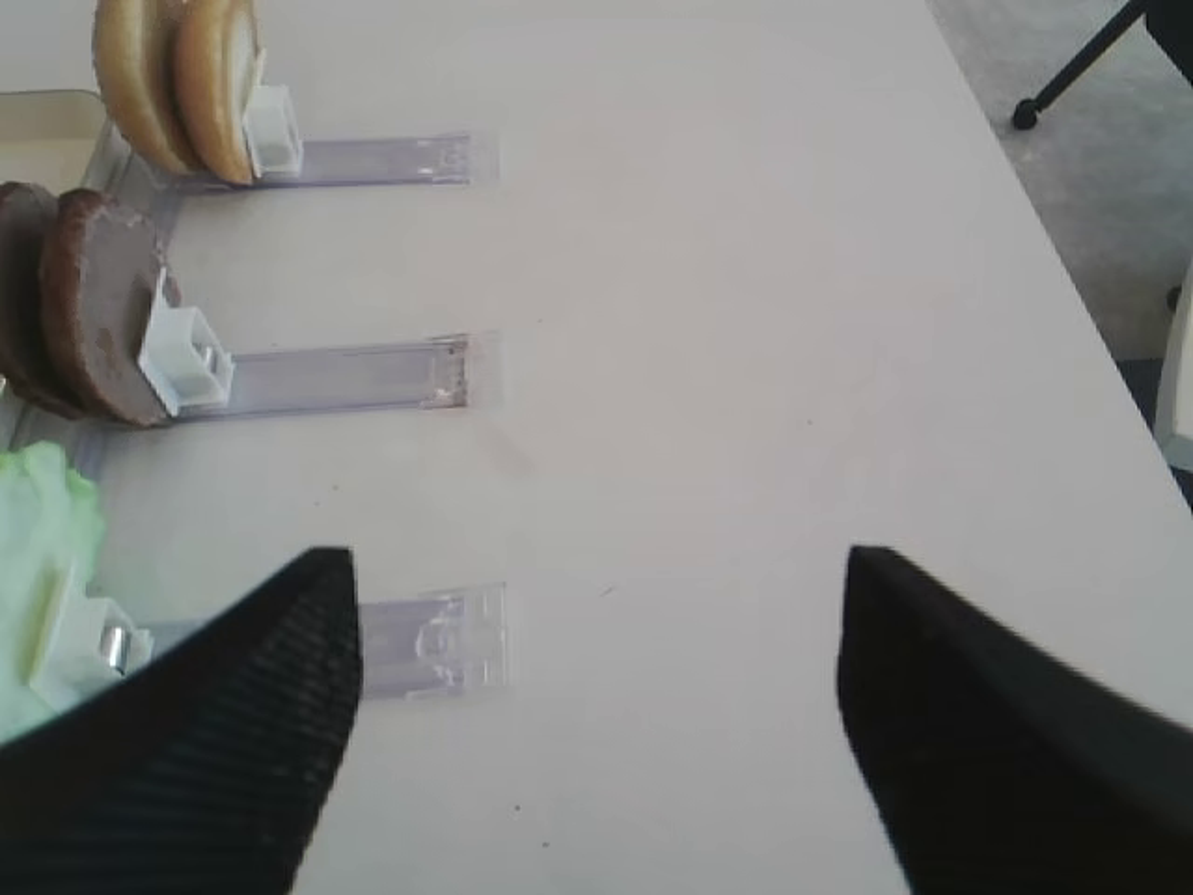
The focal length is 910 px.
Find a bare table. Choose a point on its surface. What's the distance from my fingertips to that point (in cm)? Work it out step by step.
Where the fingertips would meet: pixel (598, 605), depth ≈ 12.2 cm
Bare table: pixel (746, 280), depth ≈ 40.1 cm
Ahead = object depth − fingertip depth = 40.1 − 12.2 = 27.9 cm
Right of the fingertips ≈ 6.4 cm
Down from the fingertips ≈ -8.6 cm
Total distance = √(ahead² + right² + down²) = √(27.9² + 6.4² + (-8.6)²) = 29.9 cm
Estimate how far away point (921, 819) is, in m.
0.098
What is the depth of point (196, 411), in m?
0.339
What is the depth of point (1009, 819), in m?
0.080
